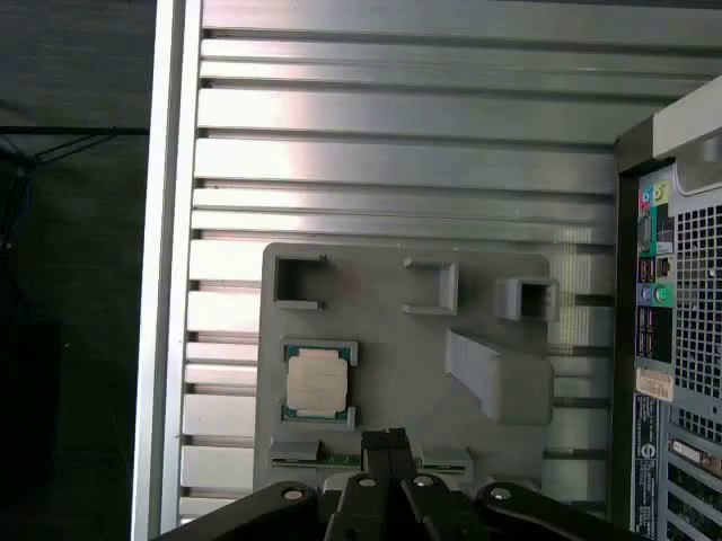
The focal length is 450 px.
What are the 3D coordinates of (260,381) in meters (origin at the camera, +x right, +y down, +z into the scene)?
(-0.074, 0.080, 0.337)

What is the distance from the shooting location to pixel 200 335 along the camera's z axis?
13.77 inches

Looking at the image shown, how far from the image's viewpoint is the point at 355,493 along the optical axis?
10.2cm

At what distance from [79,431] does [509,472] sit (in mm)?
1243

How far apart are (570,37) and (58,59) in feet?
4.58

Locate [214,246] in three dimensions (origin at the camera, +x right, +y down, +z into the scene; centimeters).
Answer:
(-11.2, -2.3, 34.8)

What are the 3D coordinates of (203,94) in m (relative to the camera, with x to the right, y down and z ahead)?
(-0.123, -0.143, 0.351)

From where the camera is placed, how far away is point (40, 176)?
1.22 m

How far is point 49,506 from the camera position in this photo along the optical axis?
1.18m

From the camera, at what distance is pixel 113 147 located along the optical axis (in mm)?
1221

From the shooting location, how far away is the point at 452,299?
300 millimetres

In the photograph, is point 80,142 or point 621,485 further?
point 80,142

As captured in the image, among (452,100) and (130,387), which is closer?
(452,100)

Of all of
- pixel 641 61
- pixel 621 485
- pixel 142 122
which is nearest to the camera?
pixel 621 485

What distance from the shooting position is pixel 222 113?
351mm

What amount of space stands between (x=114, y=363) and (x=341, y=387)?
3.602 ft

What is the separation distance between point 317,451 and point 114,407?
1096 mm

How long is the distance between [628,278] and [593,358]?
6.7 centimetres

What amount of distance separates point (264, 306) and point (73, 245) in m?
1.13

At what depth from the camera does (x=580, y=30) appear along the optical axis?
351 mm

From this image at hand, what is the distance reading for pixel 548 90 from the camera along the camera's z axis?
35.0 centimetres

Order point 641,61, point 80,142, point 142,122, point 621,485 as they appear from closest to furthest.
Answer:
point 621,485 → point 641,61 → point 80,142 → point 142,122

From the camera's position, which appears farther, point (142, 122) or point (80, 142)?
point (142, 122)
